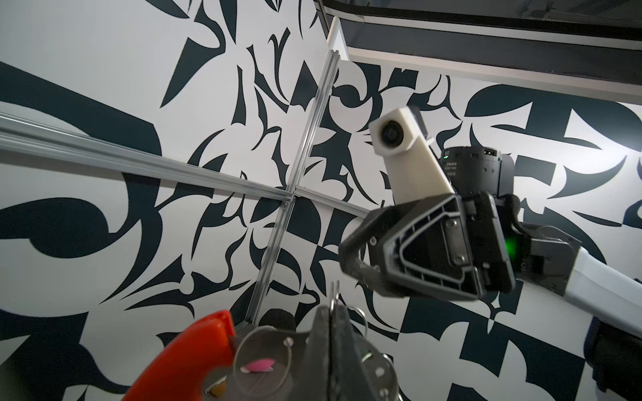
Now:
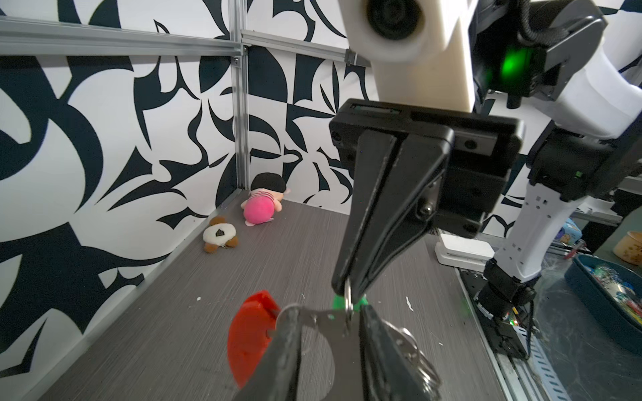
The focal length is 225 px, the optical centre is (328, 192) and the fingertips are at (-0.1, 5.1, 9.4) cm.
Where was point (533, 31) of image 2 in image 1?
[521, 225]
